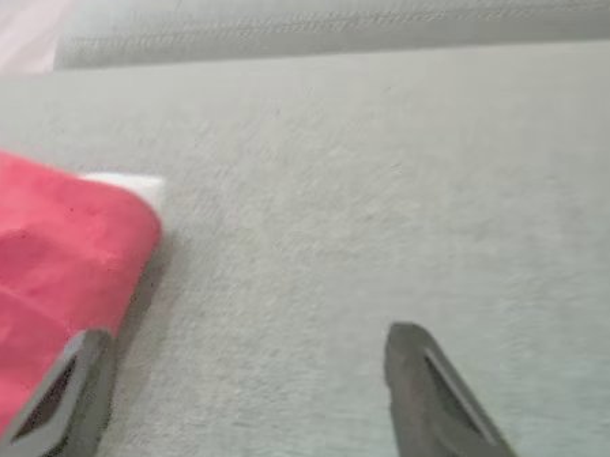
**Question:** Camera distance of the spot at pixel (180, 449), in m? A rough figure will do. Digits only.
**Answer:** 0.18

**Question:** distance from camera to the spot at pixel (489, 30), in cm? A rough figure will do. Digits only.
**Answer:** 52

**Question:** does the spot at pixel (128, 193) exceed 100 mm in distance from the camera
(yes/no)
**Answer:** Yes.

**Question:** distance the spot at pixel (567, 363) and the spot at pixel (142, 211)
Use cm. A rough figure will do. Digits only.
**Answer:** 14

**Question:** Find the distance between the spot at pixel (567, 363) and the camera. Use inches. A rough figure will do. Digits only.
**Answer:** 7

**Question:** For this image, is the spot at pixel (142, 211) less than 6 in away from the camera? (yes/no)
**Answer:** No.

